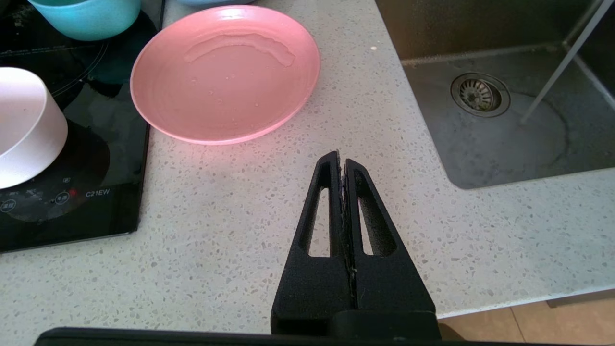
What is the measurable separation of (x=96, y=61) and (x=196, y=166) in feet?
0.726

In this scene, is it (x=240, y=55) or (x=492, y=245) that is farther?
(x=240, y=55)

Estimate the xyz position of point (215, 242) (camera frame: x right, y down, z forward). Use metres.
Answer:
(-0.081, 0.057, 0.272)

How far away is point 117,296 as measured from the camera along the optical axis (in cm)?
25.4

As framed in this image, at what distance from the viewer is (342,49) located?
0.372 m

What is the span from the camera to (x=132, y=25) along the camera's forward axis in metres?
0.416

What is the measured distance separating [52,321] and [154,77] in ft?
0.822

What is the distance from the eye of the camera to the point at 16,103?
0.331 meters

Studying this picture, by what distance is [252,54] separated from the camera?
379 millimetres

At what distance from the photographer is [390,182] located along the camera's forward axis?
29.1 centimetres

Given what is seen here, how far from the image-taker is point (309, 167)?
0.297m

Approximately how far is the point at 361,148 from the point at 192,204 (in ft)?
0.554

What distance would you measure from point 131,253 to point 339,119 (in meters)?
0.231

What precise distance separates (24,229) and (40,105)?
0.133m

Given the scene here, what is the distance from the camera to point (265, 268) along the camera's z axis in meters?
0.261

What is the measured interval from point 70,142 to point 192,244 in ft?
0.609

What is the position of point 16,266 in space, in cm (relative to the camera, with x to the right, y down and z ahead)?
(-25.2, 7.7, 26.7)

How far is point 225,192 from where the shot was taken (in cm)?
29.4

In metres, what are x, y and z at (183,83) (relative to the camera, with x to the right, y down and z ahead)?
(-0.143, -0.108, 0.354)

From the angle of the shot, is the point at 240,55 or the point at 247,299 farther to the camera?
the point at 240,55
